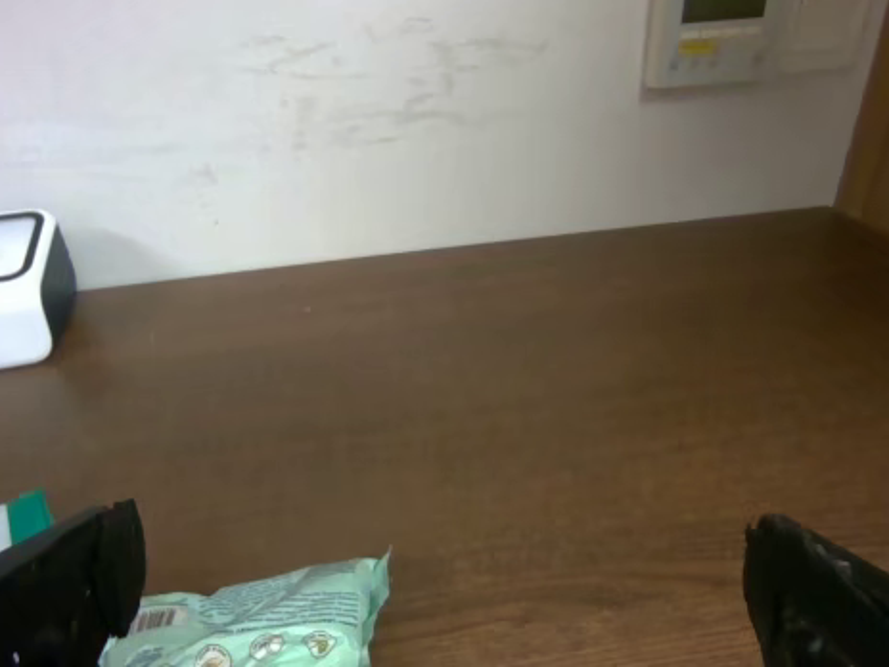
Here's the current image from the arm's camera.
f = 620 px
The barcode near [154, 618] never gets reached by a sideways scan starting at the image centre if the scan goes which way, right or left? right
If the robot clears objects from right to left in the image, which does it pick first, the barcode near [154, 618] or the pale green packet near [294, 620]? the pale green packet
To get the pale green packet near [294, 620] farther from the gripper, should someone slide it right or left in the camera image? left
